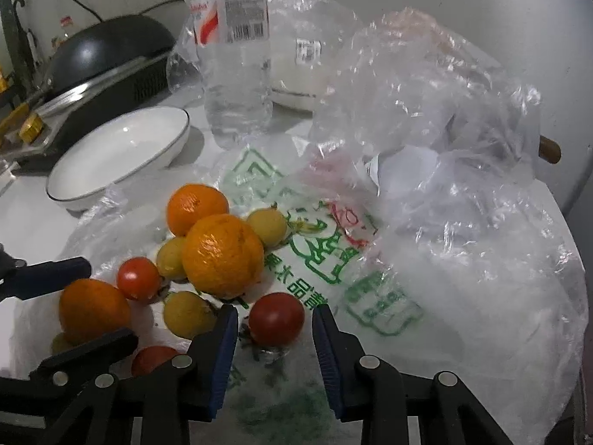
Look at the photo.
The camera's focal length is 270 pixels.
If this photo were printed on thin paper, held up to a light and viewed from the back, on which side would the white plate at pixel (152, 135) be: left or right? Right
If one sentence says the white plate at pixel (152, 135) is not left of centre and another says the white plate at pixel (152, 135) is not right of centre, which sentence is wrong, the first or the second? The first
